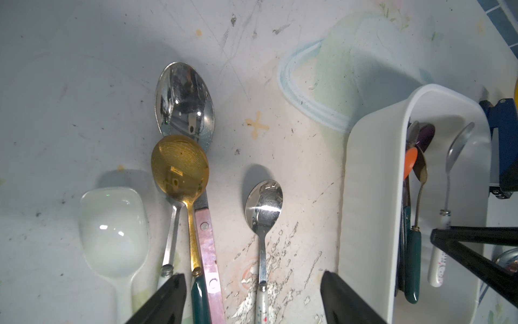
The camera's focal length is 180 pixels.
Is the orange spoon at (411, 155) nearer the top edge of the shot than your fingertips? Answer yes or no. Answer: Yes.
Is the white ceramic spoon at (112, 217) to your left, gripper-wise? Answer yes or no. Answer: yes
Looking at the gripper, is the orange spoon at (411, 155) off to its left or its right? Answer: Right, that's it.
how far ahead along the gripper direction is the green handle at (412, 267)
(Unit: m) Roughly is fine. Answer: Around 0.09 m forward.
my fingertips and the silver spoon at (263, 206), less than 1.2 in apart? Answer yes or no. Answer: no
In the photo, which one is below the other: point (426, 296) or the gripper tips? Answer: In the photo, point (426, 296) is below the gripper tips.
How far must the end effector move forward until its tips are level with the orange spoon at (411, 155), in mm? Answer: Still 127 mm.
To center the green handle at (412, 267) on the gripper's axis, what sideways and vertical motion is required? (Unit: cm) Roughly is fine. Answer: It's 20 cm right and 11 cm down.
